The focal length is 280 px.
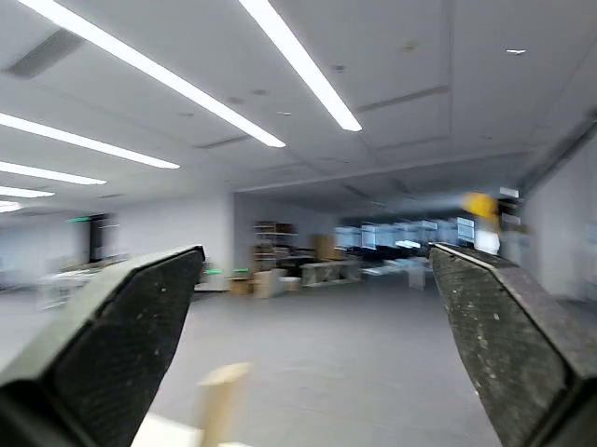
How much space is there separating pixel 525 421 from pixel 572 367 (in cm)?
1.7

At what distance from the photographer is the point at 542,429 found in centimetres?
4.9

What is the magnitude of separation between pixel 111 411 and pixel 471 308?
84mm

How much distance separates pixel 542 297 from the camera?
5.8 cm

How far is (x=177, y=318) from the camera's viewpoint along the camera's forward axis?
8.0 centimetres

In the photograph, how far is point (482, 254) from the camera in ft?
0.24

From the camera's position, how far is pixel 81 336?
5.1 centimetres

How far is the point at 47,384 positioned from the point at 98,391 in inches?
0.43

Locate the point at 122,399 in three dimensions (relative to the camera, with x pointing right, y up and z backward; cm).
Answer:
(-3.8, -3.3, -5.9)

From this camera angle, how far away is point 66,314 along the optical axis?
0.06 metres

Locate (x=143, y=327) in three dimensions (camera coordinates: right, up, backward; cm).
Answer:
(-3.8, -2.1, -6.5)

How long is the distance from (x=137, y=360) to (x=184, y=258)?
1.21 inches

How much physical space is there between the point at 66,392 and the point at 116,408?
13mm

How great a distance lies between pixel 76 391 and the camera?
1.92 inches

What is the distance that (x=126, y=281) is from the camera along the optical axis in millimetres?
62

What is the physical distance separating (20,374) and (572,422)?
8.9 cm

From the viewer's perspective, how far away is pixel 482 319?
69 millimetres

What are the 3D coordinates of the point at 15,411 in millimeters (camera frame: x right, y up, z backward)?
(-45, -27, -42)
